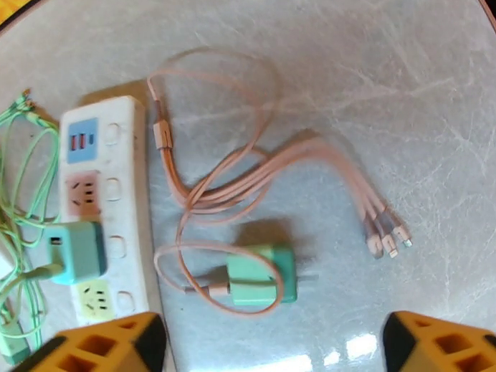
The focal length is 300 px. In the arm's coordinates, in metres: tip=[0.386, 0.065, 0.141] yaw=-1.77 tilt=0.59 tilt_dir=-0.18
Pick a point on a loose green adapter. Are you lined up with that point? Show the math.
Loose green adapter: at (261, 275)
Going straight down, the gripper lands at: (279, 262)
Gap right in the picture ≈ -0.012 m
Gap up in the picture ≈ -0.008 m
Picture right, in the arm's axes = (cos(yaw), sin(yaw)) = (cos(-1.77), sin(-1.77)) = (-0.198, -0.980)
Picture up, in the arm's axes = (-sin(yaw), cos(yaw)) = (0.980, -0.198)
Move = gap right · picture right + gap up · picture up = -0.012 · (-0.198, -0.980) + (-0.008) · (0.980, -0.198) = (-0.005, 0.013) m
Goal = tip + move = (0.386, 0.065) + (-0.005, 0.013) = (0.381, 0.078) m
Length of the move = √((-0.005)² + 0.013²) = 0.014 m
Lined up (within 0.02 m)? 0.014 < 0.02, so yes
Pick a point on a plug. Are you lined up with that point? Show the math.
Plug: at (79, 251)
Going straight down, the gripper lands at: (279, 262)
Gap right in the picture ≈ -0.130 m
Gap up in the picture ≈ 0.005 m
Picture right, in the arm's axes = (cos(yaw), sin(yaw)) = (cos(-1.77), sin(-1.77)) = (-0.198, -0.980)
Picture up, in the arm's axes = (-sin(yaw), cos(yaw)) = (0.980, -0.198)
Move = gap right · picture right + gap up · picture up = -0.130 · (-0.198, -0.980) + 0.005 · (0.980, -0.198) = (0.031, 0.126) m
Goal = tip + move = (0.386, 0.065) + (0.031, 0.126) = (0.417, 0.191) m
Length of the move = √(0.031² + 0.126²) = 0.130 m
Lined up (within 0.02 m)? 0.130 ≥ 0.02, so no
